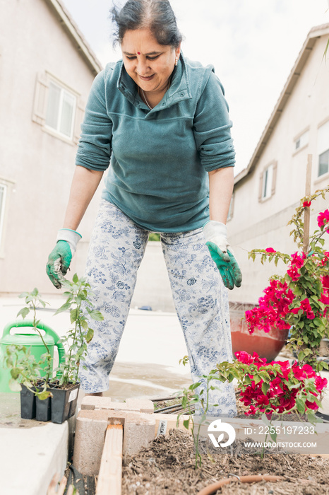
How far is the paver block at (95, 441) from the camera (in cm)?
133.3
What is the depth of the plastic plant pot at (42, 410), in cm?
128.3
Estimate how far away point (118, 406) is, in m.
1.473
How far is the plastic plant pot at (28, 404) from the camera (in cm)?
129.4
